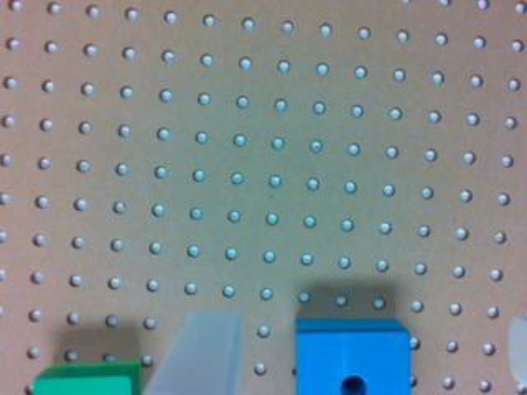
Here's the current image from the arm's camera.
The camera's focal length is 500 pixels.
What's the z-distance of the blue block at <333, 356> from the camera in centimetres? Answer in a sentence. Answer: Measured from the camera, the blue block at <333, 356> is 30.4 centimetres away.
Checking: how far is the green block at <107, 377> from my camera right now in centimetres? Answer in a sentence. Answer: Judging by eye, the green block at <107, 377> is 30.5 centimetres from the camera.
